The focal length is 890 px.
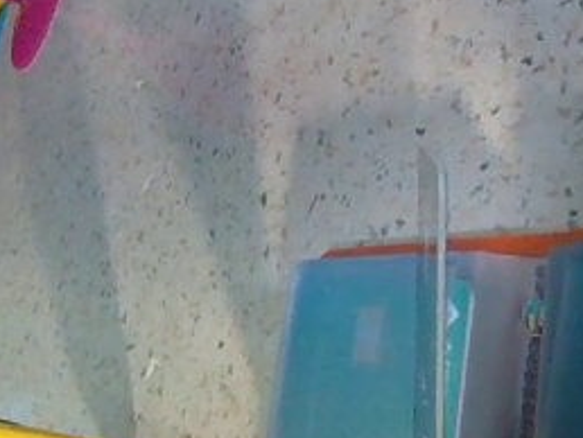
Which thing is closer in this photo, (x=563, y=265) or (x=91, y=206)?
(x=563, y=265)

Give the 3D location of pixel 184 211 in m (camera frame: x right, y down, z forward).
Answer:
(-0.032, -0.002, 0.280)

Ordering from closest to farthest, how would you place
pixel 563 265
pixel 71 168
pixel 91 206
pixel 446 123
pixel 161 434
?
1. pixel 563 265
2. pixel 446 123
3. pixel 161 434
4. pixel 91 206
5. pixel 71 168

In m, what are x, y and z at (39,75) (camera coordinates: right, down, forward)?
(-0.126, -0.073, 0.474)

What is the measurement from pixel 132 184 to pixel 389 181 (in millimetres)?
152

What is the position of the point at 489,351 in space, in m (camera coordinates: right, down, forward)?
(0.031, 0.021, 0.137)

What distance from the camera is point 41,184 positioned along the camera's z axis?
0.421m

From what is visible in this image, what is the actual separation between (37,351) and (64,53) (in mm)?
152

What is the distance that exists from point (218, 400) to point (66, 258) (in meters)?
0.153

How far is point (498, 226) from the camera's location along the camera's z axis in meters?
0.160

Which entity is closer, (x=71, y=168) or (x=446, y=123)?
(x=446, y=123)

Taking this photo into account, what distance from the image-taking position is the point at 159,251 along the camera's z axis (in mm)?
290

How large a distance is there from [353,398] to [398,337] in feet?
0.054

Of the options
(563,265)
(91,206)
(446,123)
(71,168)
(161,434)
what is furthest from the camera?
(71,168)

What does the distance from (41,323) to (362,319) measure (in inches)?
9.30

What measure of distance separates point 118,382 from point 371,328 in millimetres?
151

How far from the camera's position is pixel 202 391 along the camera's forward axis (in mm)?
242

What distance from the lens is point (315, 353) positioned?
0.177m

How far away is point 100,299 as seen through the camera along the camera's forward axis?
1.065 ft

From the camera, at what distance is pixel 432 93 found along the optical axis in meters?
0.186

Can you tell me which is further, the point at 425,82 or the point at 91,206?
the point at 91,206

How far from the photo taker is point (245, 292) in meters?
0.236

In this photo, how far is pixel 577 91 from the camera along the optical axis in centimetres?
15.0
